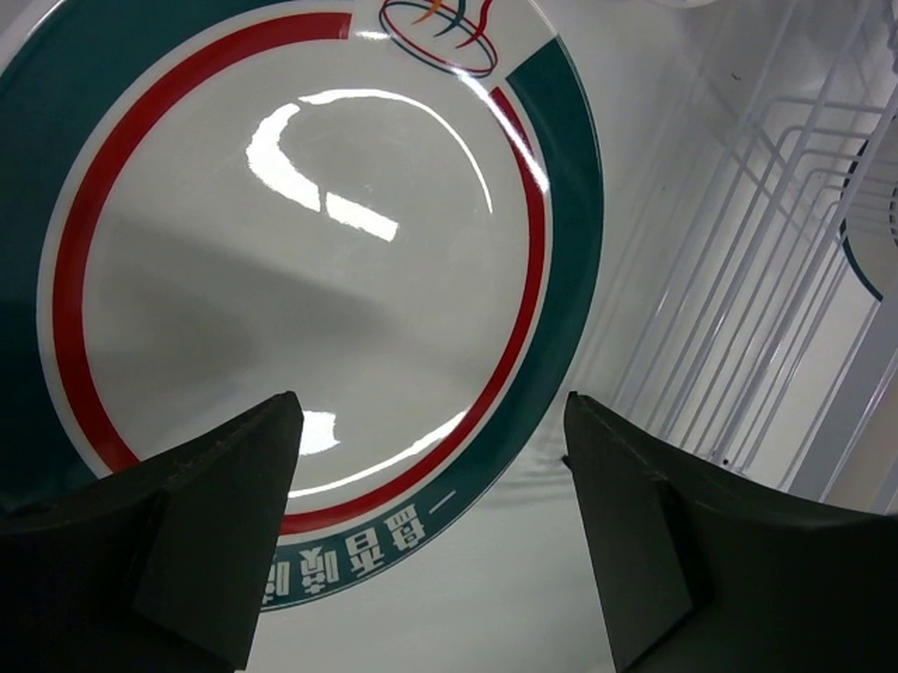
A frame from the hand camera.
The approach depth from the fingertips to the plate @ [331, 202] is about 2.0 inches.
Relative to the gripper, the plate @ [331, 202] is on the left.
